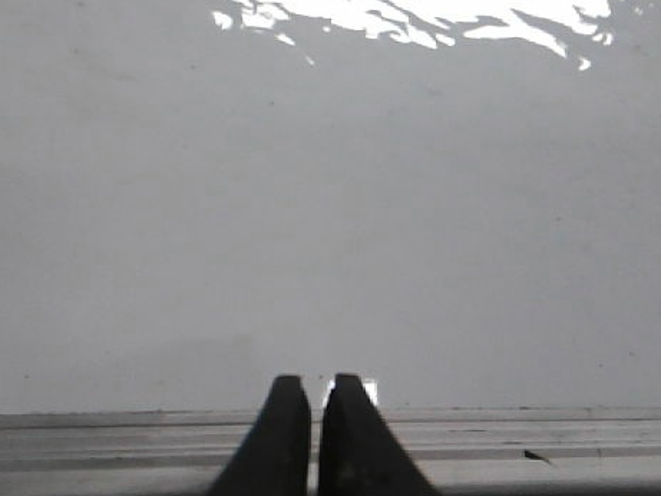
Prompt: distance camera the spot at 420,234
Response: The depth is 18.0 centimeters.

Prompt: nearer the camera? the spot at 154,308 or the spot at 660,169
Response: The spot at 154,308 is nearer.

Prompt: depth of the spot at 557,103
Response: I'd estimate 18.9 centimeters.

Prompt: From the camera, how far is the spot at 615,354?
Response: Around 18.6 centimeters.

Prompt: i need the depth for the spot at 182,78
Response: 17.2 centimeters, roughly.

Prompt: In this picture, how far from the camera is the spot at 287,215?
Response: It's 17.4 centimeters away.

